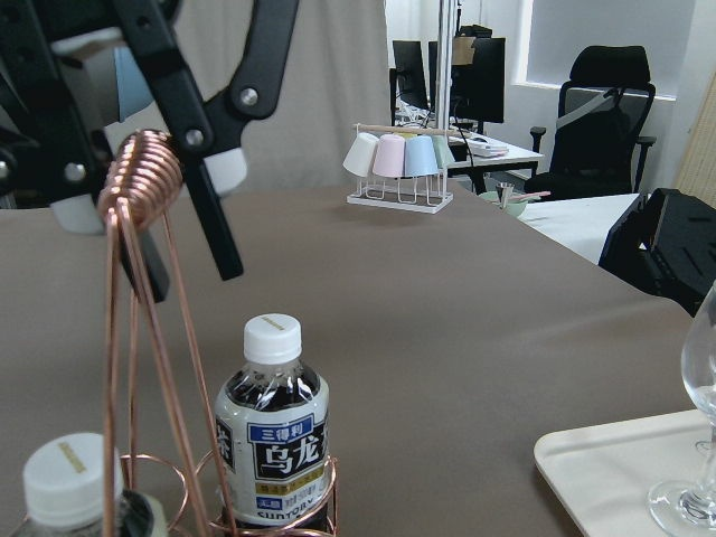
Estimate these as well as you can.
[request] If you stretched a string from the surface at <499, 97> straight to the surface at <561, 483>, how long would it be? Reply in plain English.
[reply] Roughly 1.892m.
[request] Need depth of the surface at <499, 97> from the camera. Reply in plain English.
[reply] That's 2.079m.
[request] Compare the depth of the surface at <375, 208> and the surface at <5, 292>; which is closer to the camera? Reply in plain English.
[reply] Should be the surface at <5, 292>.
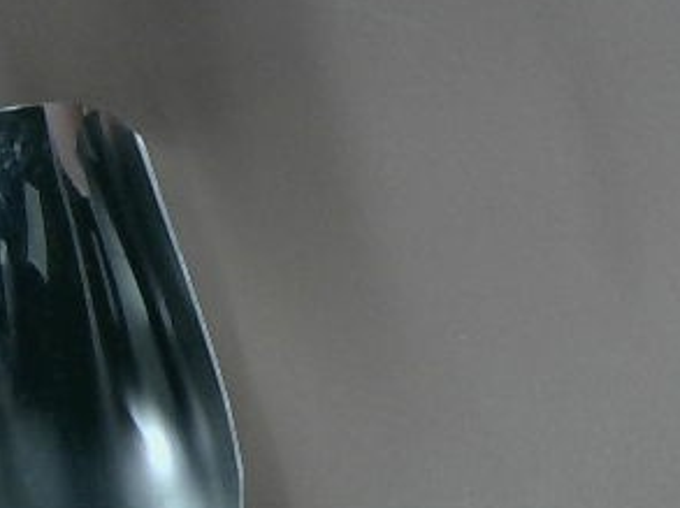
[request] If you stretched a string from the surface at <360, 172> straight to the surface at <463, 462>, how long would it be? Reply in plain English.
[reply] Roughly 0.083m.
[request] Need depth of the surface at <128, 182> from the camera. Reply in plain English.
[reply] That's 0.274m.
